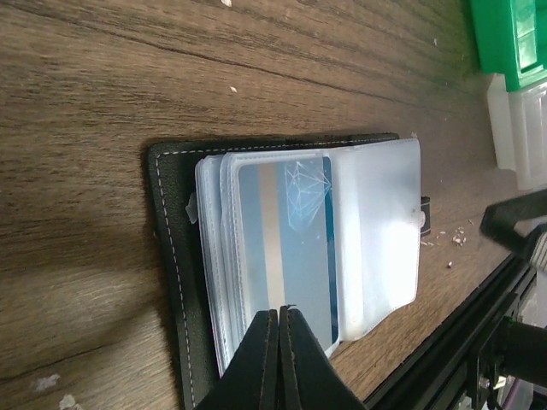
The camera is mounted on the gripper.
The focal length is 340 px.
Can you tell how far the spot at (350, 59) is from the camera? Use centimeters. roughly 16.9 centimeters
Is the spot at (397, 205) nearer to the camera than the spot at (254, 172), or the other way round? the spot at (254, 172)
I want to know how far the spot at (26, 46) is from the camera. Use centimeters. roughly 7.8 centimeters
